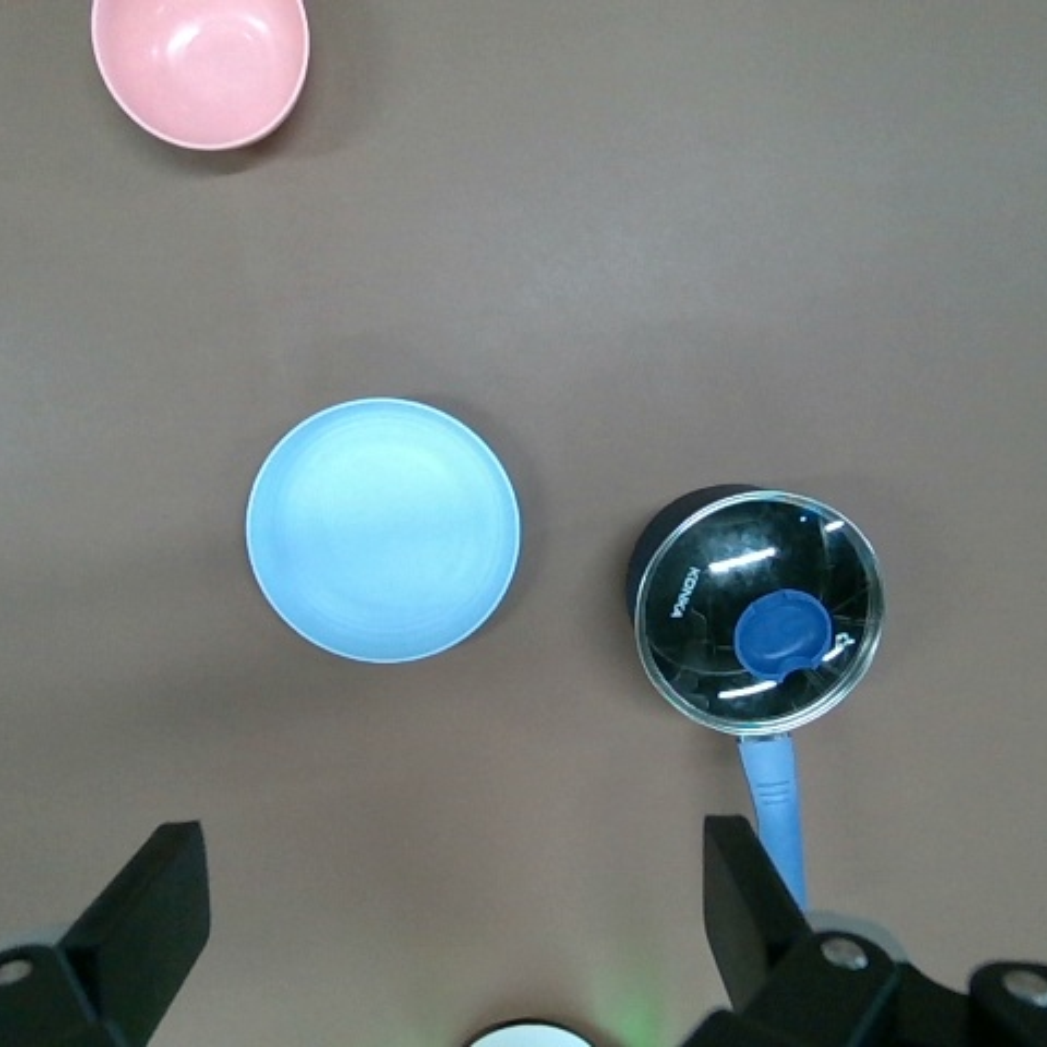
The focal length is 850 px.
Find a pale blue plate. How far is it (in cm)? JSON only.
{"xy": [387, 531], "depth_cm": 64.0}
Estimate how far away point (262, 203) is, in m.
0.598
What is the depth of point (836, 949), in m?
0.104
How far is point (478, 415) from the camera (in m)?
0.629
